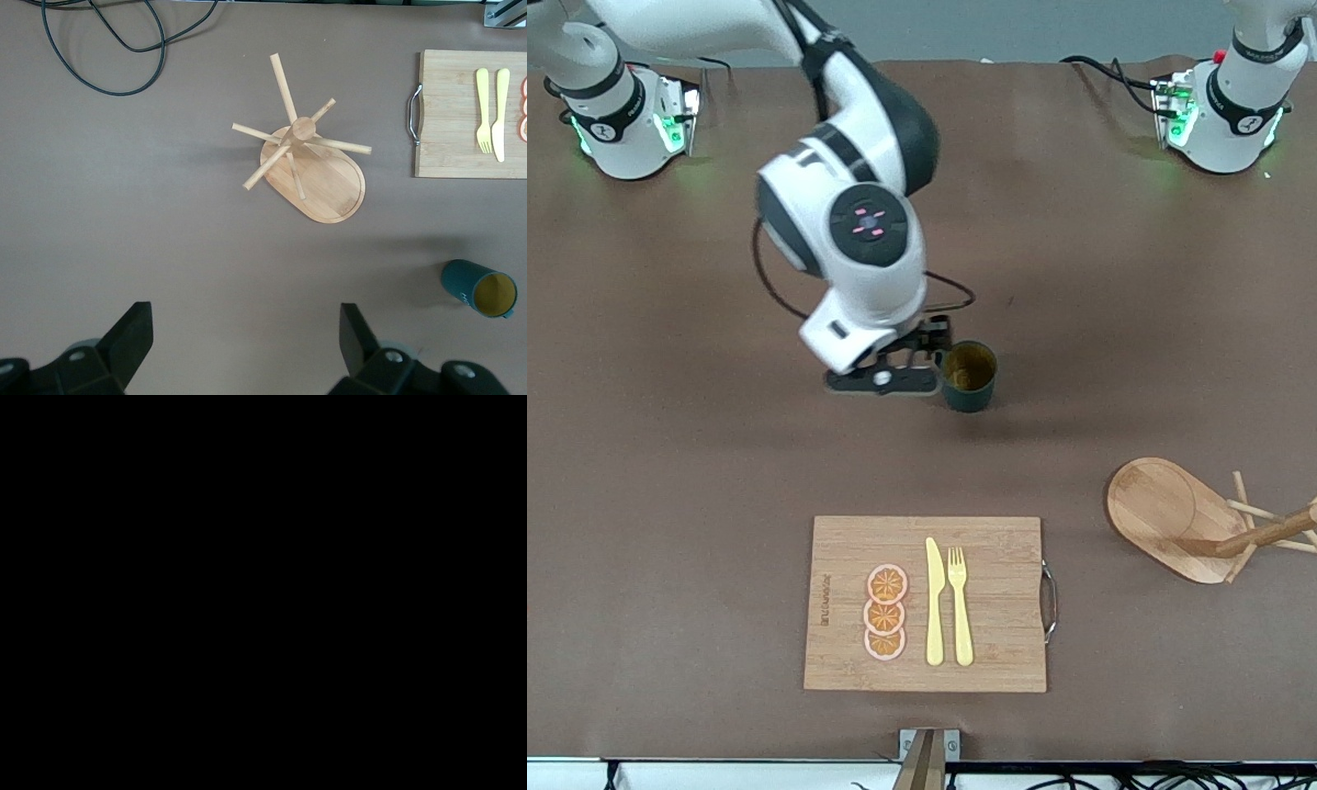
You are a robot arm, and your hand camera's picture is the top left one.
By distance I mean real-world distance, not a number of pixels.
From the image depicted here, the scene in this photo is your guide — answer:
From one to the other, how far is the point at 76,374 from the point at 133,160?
1.843ft

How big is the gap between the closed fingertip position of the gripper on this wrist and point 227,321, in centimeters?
50.9

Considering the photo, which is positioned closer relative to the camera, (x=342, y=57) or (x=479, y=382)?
(x=479, y=382)

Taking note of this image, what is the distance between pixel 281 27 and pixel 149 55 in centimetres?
25.2

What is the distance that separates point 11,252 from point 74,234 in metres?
0.125

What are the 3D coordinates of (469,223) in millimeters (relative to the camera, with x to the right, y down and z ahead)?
(410, 45, 637)

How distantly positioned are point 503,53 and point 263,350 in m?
0.738

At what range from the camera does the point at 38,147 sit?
598 mm

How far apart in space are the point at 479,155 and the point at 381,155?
0.187 metres

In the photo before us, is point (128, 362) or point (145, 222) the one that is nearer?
point (128, 362)

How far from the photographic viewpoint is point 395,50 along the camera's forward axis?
0.605 meters

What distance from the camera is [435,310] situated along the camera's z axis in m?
0.649

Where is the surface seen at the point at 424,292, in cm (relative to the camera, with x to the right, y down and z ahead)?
(32.2, 18.6, 64.5)

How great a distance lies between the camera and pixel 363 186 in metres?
0.614

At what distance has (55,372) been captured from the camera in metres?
0.099

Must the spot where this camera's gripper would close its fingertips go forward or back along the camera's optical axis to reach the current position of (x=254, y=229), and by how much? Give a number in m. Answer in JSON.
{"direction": "forward", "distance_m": 0.459}

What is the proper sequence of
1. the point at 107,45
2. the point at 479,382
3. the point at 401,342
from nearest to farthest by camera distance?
1. the point at 479,382
2. the point at 107,45
3. the point at 401,342

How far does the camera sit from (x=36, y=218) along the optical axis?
608 mm

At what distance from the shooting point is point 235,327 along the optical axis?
2.089 feet

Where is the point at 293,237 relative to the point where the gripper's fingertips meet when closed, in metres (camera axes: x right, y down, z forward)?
(0.064, 0.009, 0.462)

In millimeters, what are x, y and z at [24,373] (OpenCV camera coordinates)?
(-75, 54, 98)

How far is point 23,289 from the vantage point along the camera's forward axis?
2.026ft

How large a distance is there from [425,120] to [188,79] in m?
0.455

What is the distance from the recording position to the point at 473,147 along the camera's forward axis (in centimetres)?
60.8

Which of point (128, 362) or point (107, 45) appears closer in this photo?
point (128, 362)

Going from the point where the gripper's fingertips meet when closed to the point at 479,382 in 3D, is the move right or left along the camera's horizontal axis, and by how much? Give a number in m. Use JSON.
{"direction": "right", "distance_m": 0.071}

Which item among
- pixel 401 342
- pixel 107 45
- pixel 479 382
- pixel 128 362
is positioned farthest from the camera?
pixel 401 342
